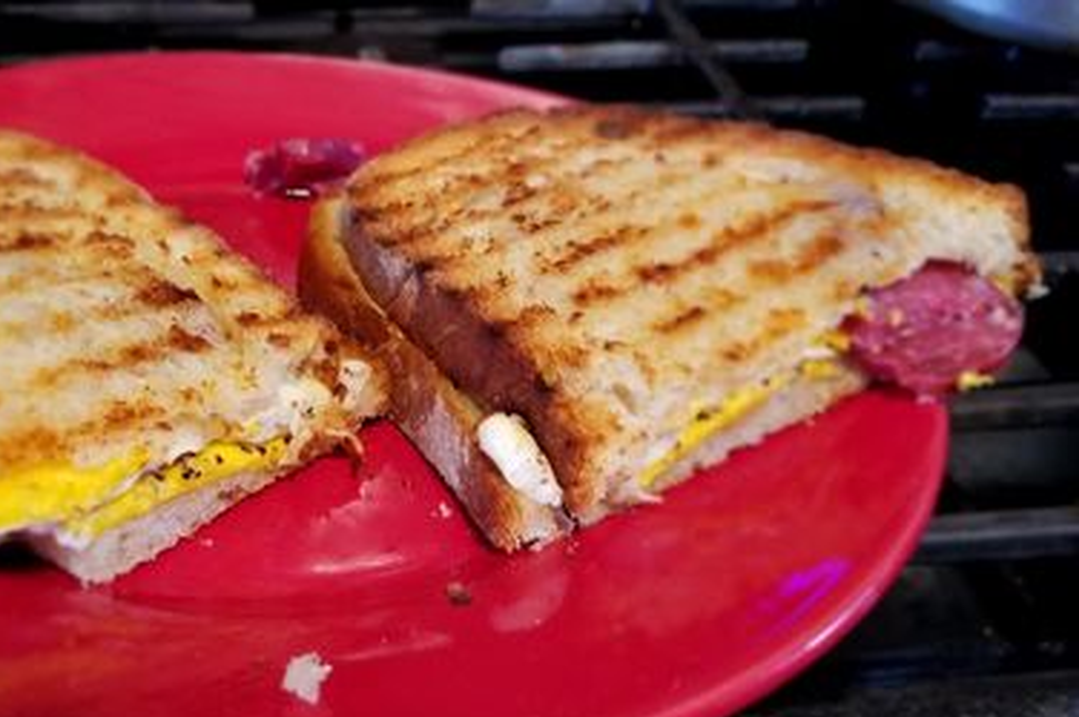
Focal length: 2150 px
Prompt: Estimate the distance from the camera to the pink ham slice at 934,328.
Response: 371 mm

Prompt: Is the separation between the breakfast sandwich at 649,296 and the camera under 900 mm?
Response: Yes

Prompt: Between the breakfast sandwich at 649,296 and the pink ham slice at 934,328, how far is it?
Response: 51 mm

Prompt: Distance from camera: which is greater, the spot at pixel 84,196 or the spot at pixel 1,554?
Response: The spot at pixel 84,196

Prompt: Next, the distance between the spot at pixel 1,554 and the spot at pixel 380,394.
Response: 73 mm

